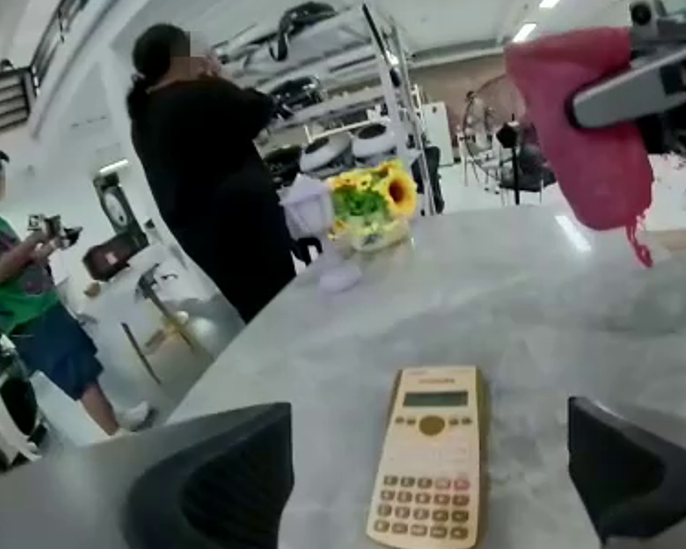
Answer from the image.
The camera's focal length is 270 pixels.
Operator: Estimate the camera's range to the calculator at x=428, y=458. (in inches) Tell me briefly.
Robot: The estimated depth of the calculator at x=428, y=458 from the camera is 6.8in.
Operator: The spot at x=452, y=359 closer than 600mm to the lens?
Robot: Yes
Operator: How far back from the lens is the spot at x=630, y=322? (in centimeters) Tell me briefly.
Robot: The estimated depth of the spot at x=630, y=322 from the camera is 18.1cm.
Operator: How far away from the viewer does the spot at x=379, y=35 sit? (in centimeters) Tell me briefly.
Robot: The distance between the lens and the spot at x=379, y=35 is 111.5cm.
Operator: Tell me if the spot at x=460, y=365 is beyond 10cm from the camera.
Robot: Yes
